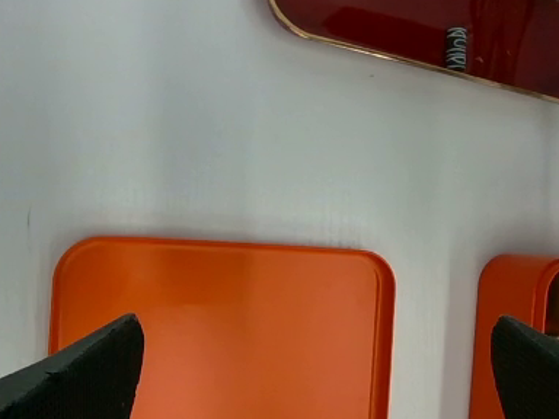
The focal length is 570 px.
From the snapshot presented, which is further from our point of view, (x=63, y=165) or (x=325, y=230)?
(x=325, y=230)

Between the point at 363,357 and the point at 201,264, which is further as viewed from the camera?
the point at 363,357

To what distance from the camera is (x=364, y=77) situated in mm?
342

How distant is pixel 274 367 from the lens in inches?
12.55

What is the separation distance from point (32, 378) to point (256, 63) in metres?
0.247

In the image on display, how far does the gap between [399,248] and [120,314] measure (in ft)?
0.543

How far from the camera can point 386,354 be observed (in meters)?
0.339

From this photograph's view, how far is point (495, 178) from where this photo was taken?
1.211ft

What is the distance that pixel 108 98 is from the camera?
0.299 metres

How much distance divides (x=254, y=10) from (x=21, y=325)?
0.202 m

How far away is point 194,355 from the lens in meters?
0.306

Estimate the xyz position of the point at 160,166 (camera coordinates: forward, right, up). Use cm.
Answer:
(30.5, -6.1, 2.2)

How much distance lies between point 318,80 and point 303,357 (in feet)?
0.520

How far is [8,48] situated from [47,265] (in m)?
0.104

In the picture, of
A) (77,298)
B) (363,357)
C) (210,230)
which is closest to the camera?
(77,298)

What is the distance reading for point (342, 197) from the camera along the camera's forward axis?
336 mm

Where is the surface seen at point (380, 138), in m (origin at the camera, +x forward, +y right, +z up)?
(0.344, 0.061, 0.042)

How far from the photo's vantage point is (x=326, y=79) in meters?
0.334

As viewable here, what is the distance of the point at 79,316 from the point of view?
0.289 meters

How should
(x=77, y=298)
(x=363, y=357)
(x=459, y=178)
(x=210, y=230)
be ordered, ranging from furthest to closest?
(x=459, y=178) > (x=363, y=357) > (x=210, y=230) > (x=77, y=298)

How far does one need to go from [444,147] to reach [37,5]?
23.6cm

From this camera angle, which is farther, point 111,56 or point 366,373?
point 366,373

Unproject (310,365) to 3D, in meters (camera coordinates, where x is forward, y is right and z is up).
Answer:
(0.325, 0.018, -0.091)
